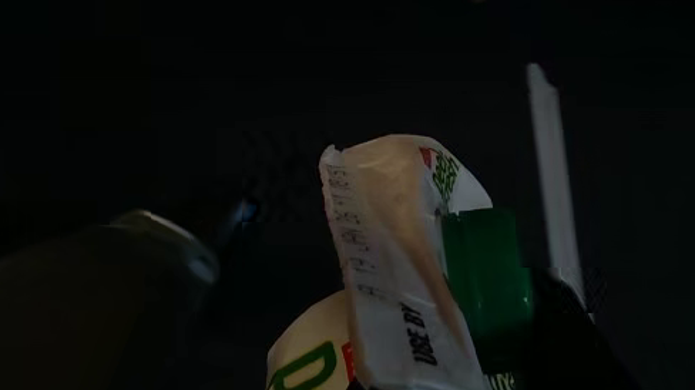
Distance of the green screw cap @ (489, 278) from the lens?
About 8.2 cm.
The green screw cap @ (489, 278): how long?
Around 2.5 cm, longest side.
